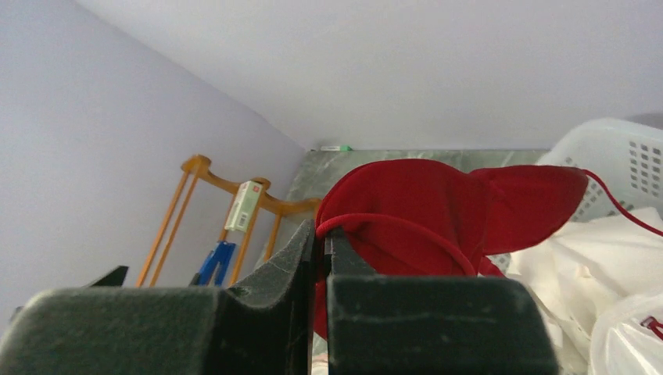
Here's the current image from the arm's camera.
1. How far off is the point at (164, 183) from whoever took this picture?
roughly 83.5 centimetres
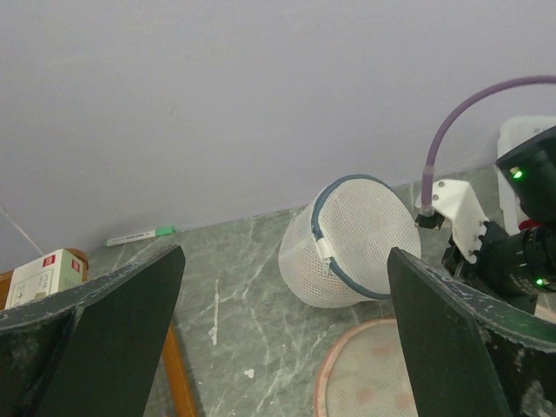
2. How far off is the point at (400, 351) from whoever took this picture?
roughly 44.8 centimetres
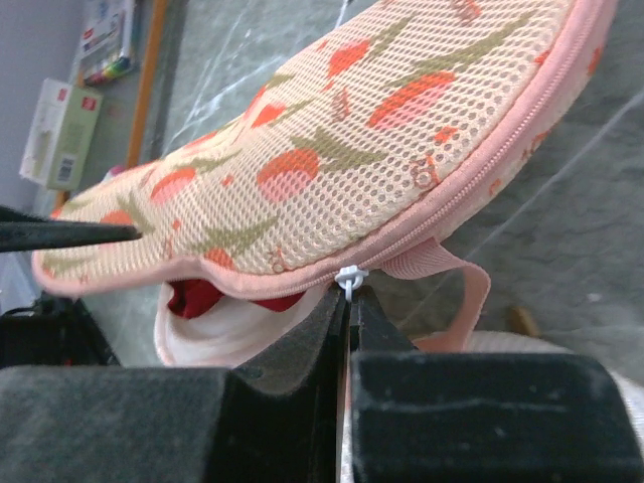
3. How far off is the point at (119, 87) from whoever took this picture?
roughly 48.7 centimetres
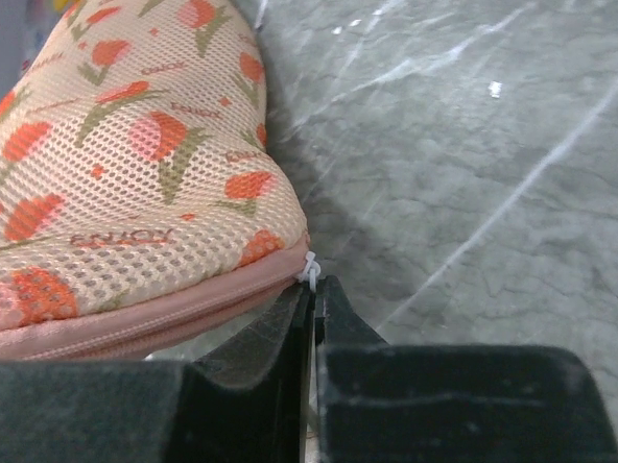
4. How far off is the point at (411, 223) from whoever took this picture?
roughly 17.7 centimetres
